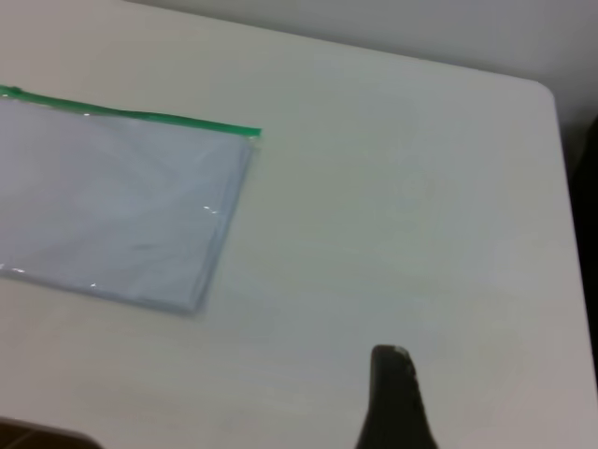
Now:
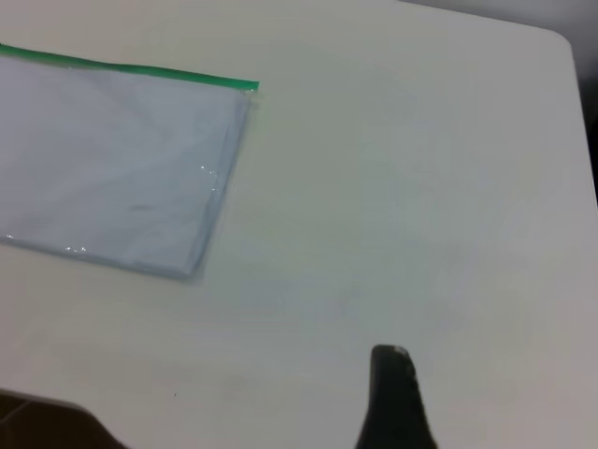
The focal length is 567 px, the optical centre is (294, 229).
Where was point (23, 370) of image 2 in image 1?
[33, 399]
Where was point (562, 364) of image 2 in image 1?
[545, 397]
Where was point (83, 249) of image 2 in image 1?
[92, 285]
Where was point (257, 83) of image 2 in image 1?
[259, 130]
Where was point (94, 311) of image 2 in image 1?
[102, 344]
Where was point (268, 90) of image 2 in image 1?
[268, 136]
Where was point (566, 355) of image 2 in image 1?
[549, 389]
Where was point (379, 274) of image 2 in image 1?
[372, 310]
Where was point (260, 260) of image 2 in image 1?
[259, 296]
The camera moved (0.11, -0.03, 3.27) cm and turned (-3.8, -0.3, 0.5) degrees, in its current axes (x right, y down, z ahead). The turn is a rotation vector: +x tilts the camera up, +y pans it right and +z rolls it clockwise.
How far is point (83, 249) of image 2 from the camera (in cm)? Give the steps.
Same point in image 1: (92, 285)
Lens distortion: small
With the camera's turn undone = (92, 285) rotated by (3.8, 0.3, -0.5) degrees = (97, 249)
Disparity in x = 97 − 83 = 14 px
Pixels from centre = 97 − 294 = -197 px
Depth = (focal length × move right − pixels from centre × move ahead) / disparity = (567 × 0.11 − (-197) × 3.27) / 14 = (62.37 − (-644.19)) / 14 = 706.56 / 14 = 50.5 cm
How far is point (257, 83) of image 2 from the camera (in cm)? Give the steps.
Same point in image 1: (259, 130)
Lens distortion: small
With the camera's turn undone = (259, 130) rotated by (3.8, 0.3, -0.5) degrees = (260, 91)
Disparity in y = 91 − 83 = 8 px, too small to triangulate
Depth ≈ 62.6 cm
